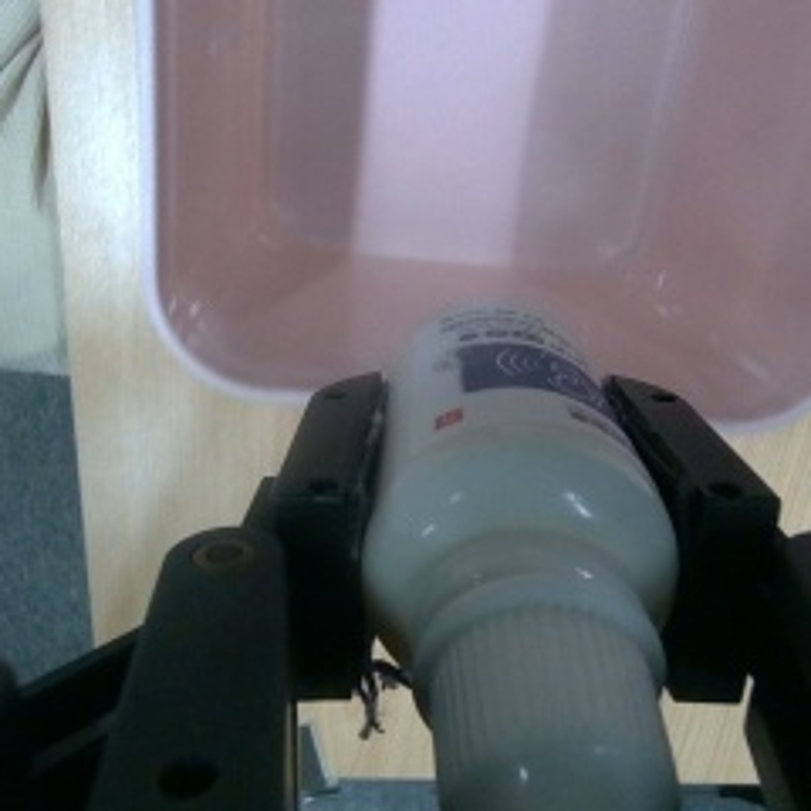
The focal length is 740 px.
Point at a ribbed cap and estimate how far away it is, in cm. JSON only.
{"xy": [542, 691], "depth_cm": 5.7}
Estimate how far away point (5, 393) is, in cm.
90.6
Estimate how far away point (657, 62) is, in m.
0.252
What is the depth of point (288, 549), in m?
0.076
